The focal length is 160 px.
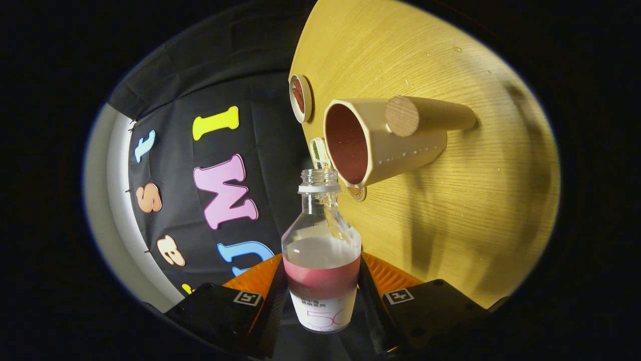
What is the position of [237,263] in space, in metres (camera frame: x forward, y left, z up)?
(0.673, 0.452, -0.456)

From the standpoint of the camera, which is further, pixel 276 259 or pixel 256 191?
pixel 256 191

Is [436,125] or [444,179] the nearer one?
[436,125]

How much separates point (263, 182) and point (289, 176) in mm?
124

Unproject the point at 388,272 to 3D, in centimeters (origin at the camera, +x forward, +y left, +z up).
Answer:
(10.0, -4.7, -7.3)

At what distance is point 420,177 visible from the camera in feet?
0.637

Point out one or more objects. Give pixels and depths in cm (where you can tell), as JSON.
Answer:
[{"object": "cream cup", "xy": [401, 145], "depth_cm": 10.8}, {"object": "round white coaster", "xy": [300, 98]}, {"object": "small brown disc", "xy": [357, 193], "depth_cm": 36.6}, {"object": "light wooden table", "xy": [475, 225]}]

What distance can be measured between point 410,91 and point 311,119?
15.82 inches

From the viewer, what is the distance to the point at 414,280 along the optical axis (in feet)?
0.268

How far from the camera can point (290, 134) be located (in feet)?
2.484

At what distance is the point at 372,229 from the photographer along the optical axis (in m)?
0.347

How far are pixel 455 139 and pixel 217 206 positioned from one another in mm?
869

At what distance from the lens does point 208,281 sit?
2.029ft

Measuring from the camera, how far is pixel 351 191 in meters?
0.390

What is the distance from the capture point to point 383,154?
0.105 meters

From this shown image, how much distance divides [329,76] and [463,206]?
16.16 inches

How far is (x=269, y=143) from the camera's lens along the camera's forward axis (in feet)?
2.408

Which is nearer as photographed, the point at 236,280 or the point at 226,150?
the point at 236,280
